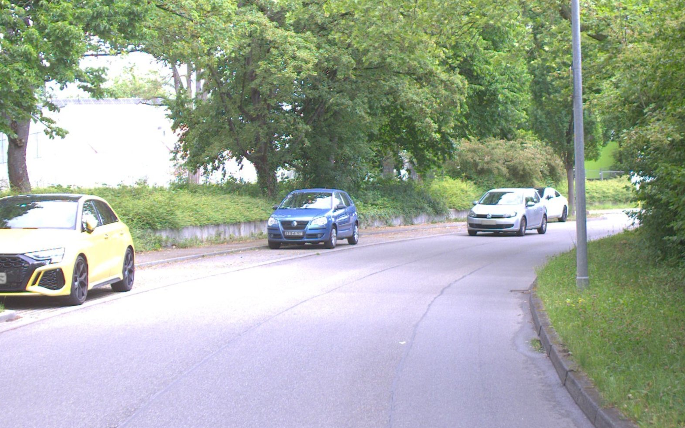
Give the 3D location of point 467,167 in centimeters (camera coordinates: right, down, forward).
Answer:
(550, -203, 6587)

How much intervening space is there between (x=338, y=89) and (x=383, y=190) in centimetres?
850

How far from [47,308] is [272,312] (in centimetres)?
285

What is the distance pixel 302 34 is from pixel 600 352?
94.6ft

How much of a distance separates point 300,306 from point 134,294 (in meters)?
2.89

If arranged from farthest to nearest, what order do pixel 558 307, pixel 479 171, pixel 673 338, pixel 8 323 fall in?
pixel 479 171 > pixel 558 307 > pixel 8 323 > pixel 673 338

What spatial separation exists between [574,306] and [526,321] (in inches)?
28.3

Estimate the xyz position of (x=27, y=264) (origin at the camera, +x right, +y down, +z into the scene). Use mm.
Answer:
(-3894, 616, 18451)

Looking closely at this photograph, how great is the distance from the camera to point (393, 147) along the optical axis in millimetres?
58262

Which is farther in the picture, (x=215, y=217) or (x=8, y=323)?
(x=215, y=217)

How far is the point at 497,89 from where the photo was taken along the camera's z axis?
54.6 meters

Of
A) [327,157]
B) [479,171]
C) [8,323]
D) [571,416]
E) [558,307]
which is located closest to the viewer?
[571,416]

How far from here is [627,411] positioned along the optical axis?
972 cm

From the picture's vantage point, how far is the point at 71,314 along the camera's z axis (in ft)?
58.8

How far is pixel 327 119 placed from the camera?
4841 cm

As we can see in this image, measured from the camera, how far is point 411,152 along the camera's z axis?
196 ft

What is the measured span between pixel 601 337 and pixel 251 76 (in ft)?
118

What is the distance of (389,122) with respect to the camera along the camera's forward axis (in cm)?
4857

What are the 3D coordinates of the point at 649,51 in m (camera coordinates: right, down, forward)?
(4.13, -2.16, 20.22)

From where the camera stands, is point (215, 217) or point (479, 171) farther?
point (479, 171)

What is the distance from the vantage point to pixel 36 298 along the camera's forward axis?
18357 mm

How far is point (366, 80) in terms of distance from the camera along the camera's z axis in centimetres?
4539
